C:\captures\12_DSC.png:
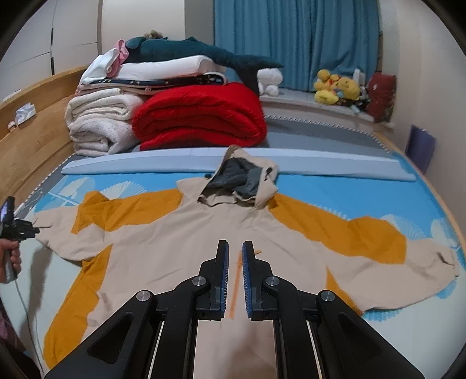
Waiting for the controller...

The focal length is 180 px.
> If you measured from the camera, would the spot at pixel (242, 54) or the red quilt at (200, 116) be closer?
the red quilt at (200, 116)
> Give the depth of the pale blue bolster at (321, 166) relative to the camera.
around 60.3 cm
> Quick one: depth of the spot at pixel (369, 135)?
around 96.2 cm
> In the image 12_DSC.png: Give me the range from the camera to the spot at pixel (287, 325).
around 5.1 cm
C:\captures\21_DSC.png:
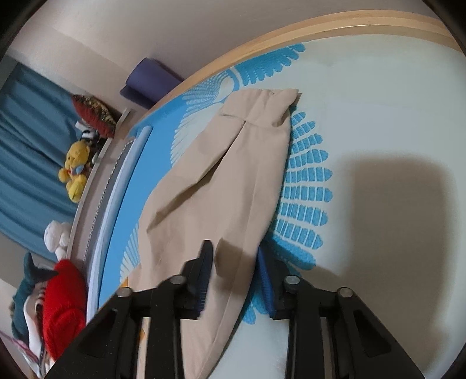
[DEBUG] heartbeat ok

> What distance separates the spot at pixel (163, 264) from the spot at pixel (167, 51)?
around 92.7 cm
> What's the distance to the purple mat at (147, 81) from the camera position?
around 71.2 cm
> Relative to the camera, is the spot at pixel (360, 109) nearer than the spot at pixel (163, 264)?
yes
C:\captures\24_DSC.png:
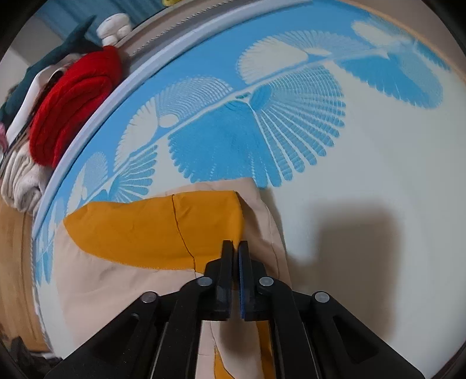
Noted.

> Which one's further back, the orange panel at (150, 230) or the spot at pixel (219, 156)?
the spot at pixel (219, 156)
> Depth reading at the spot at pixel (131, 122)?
around 33.7 cm
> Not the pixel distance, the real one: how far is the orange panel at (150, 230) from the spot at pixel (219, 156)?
around 11.1 cm
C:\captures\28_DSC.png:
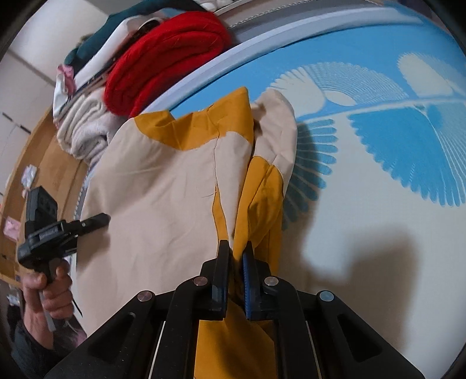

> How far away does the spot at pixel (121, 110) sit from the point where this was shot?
around 63.6 cm
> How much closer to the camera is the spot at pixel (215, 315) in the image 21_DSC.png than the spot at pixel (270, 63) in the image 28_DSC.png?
24.0 cm
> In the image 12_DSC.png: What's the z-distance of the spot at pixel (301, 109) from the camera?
around 102.0 cm
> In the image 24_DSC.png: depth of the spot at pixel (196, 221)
around 13.3 cm
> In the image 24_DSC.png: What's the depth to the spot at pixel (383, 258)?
around 10.5 cm
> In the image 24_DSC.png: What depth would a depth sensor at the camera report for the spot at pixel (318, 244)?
around 13.4 cm
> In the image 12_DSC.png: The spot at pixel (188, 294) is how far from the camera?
around 6.9 cm
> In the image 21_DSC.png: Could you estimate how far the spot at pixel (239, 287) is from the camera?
around 10.9 cm
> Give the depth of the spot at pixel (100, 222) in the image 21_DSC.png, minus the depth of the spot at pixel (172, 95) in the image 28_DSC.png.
19.1 cm
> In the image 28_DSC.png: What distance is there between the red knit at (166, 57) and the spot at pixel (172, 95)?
around 15.7 cm
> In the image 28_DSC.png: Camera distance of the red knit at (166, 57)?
around 47.1 cm
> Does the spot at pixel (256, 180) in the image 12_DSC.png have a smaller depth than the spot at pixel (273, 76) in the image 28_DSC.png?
no
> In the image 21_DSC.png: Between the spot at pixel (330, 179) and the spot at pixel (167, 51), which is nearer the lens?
the spot at pixel (330, 179)
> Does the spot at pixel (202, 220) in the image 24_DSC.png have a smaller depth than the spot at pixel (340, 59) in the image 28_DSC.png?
yes
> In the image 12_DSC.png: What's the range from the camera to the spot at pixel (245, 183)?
around 45.8 cm
